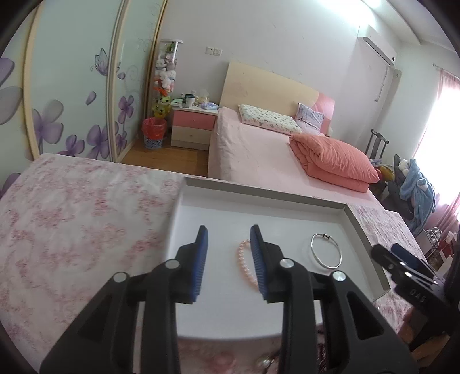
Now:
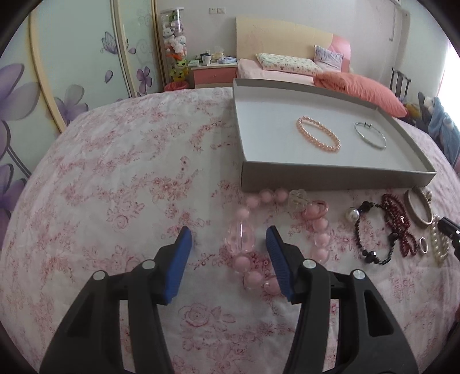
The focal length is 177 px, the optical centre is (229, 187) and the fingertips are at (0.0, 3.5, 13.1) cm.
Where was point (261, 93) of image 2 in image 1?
[211, 198]
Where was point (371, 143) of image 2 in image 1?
[322, 265]
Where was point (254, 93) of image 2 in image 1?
[204, 194]
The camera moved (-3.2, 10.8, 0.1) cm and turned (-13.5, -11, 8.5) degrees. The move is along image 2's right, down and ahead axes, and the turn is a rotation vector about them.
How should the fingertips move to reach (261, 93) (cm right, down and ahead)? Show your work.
Match in image 1: (211, 198)
Lens distortion: too large to triangulate
Depth ≈ 26.4 cm
Right of the camera ≈ 5.4 cm
Down from the camera ≈ -15.8 cm
From the fingertips = (right, down, depth) − fingertips = (5.4, -15.8, 26.4) − (0.0, 3.5, 13.1) = (5.4, -19.3, 13.3) cm
Is that point where the fingertips would close? no
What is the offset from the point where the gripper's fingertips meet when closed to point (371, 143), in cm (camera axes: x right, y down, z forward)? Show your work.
Match in image 1: (322, 265)
Lens distortion: too large to triangulate
Depth ≈ 20.4 cm
Right of the camera ≈ 22.2 cm
Down from the camera ≈ -6.9 cm
From the fingertips = (right, down, depth) − fingertips = (22.2, -6.9, 20.4) − (0.0, 3.5, 13.1) = (22.2, -10.4, 7.3) cm
Is that point where the fingertips would close? no
